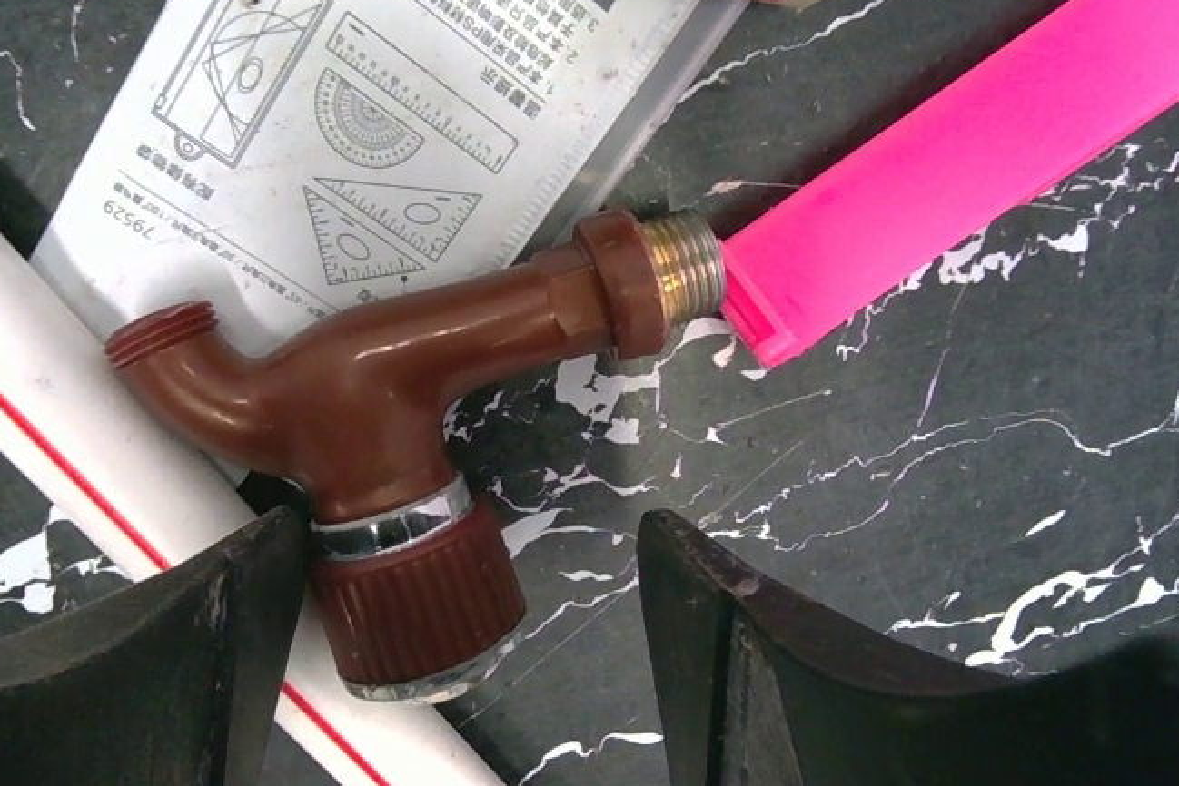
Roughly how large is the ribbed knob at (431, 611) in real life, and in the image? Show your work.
Real size ~ 3.5 cm
Edges: (333, 650), (516, 578)
Size in pixels = sqrt((516 - 333)**2 + (650 - 578)**2) = 197 px
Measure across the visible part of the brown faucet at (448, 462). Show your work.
Real size ~ 6.7 cm
Edges: (412, 295), (492, 666)
Size in pixels = sqrt((492 - 412)**2 + (666 - 295)**2) = 380 px
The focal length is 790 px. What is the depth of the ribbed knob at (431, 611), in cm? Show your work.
Depth = focal length * real size / size in pixels = 790 * 3.5 / 197 = 14.0 cm
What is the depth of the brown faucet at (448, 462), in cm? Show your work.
Depth = focal length * real size / size in pixels = 790 * 6.7 / 380 = 13.9 cm
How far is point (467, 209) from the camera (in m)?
0.146
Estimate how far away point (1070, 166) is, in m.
0.136
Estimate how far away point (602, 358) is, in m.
0.163
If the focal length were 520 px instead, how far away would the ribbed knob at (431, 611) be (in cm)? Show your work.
Depth = focal length * real size / size in pixels = 520 * 3.5 / 197 = 9.2 cm
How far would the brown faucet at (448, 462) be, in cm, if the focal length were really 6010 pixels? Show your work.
Depth = focal length * real size / size in pixels = 6010 * 6.7 / 380 = 106.0 cm
